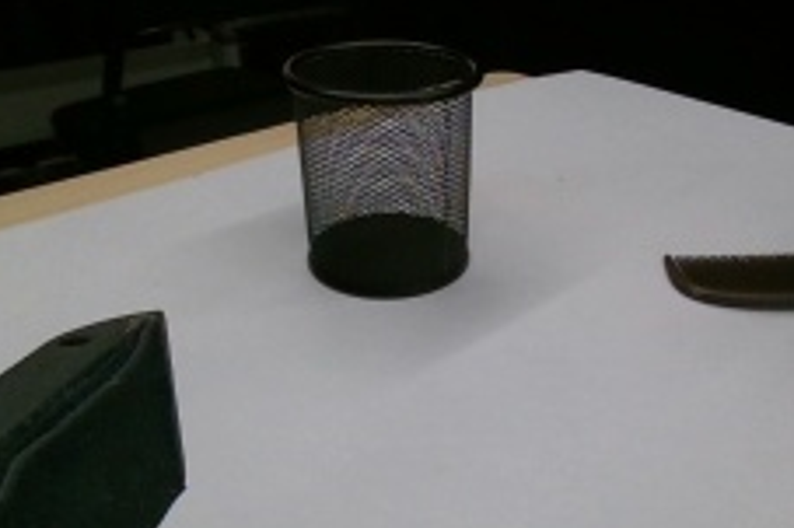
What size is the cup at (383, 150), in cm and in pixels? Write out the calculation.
Physical span: about 12.6 cm
Edges: (383, 40), (383, 295)
Apparent span = 295 - 40 = 255 px
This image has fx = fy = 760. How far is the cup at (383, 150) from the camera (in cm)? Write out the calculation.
Distance = focal length * physical span / apparent span = 760 * 12.6 / 255 = 37.6 cm
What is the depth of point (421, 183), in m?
0.339
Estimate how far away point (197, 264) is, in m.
0.388
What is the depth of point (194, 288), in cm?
36.9
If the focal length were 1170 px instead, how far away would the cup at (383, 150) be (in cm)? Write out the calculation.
Distance = focal length * physical span / apparent span = 1170 * 12.6 / 255 = 57.8 cm
